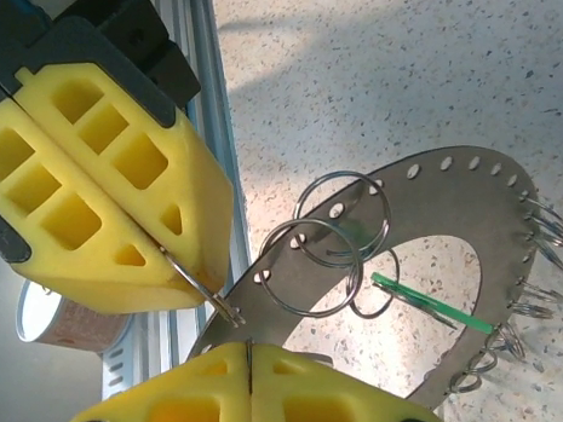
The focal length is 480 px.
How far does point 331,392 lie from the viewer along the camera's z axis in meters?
0.073

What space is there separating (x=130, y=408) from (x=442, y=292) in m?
0.197

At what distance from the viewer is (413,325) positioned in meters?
0.240

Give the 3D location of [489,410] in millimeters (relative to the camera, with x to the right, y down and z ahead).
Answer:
(87, 84, 208)

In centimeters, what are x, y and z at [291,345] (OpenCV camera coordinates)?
(0.5, 7.8, 27.9)

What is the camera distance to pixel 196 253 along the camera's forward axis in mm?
99

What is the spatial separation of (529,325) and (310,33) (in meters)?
0.258

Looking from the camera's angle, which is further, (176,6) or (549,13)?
(176,6)

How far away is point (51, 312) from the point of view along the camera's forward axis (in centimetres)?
33.2

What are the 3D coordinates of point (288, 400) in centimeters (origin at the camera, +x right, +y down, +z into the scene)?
(0.1, 2.8, 7.1)

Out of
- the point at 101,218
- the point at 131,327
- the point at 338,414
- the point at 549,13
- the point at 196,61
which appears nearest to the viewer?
the point at 338,414

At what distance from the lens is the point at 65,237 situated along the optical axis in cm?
10.1

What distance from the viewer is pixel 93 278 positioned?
9.6cm

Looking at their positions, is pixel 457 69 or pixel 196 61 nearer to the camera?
pixel 457 69

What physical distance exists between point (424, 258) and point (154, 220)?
180 mm

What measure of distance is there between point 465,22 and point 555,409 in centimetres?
20.8

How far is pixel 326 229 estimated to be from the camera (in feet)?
0.373

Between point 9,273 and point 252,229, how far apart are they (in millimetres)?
402

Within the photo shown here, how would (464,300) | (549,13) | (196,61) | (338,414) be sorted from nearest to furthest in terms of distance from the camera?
(338,414), (464,300), (549,13), (196,61)

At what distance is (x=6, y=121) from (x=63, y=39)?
24mm

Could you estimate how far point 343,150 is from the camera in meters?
0.306

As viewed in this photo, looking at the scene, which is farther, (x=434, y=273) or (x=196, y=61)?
(x=196, y=61)

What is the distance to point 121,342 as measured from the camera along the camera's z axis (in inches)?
14.78
